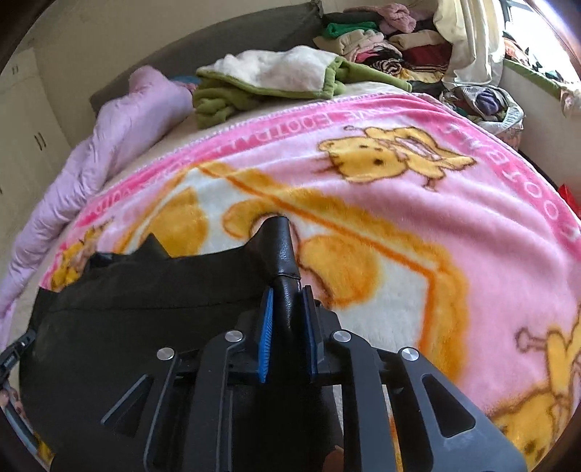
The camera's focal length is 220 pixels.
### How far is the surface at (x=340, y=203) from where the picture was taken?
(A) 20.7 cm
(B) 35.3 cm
A

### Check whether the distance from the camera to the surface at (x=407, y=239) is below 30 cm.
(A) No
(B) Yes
B

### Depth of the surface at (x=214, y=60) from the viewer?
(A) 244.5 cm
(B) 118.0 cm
B

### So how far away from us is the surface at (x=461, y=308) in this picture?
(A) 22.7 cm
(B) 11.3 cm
B

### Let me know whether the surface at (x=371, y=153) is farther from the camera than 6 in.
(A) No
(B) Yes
B

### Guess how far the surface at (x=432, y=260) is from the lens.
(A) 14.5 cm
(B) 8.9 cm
A

